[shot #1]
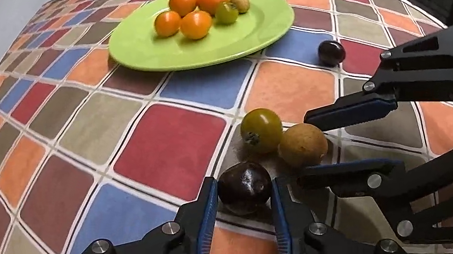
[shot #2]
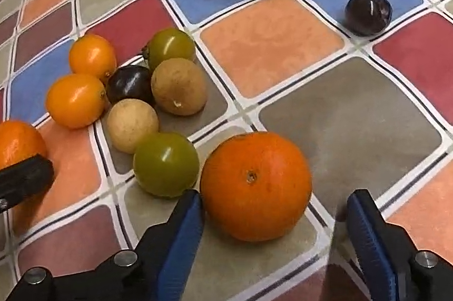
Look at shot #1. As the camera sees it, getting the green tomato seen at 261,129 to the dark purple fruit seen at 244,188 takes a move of 1.0 cm left, 2.8 cm down and 2.7 cm back.
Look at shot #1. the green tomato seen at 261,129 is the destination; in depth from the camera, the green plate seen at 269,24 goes closer
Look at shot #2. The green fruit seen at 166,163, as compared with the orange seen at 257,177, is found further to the left in the image.
